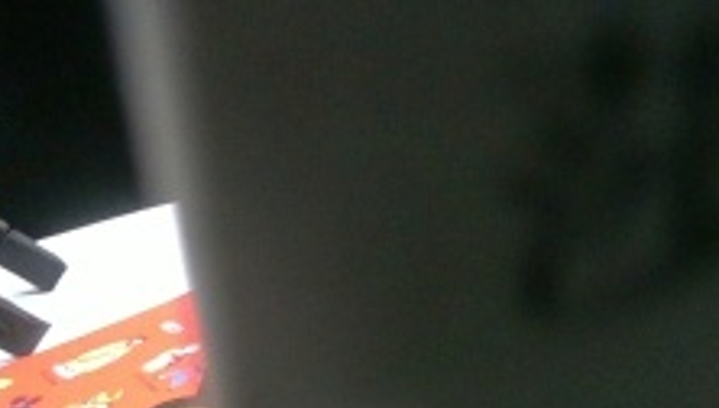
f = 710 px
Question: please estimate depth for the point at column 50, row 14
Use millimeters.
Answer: 1008 mm

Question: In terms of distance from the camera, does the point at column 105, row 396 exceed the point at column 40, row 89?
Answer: nope

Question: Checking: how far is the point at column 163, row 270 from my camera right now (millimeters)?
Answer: 455 mm

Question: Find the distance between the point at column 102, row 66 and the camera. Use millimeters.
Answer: 1049 mm

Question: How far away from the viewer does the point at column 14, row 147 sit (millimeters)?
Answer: 1030 mm

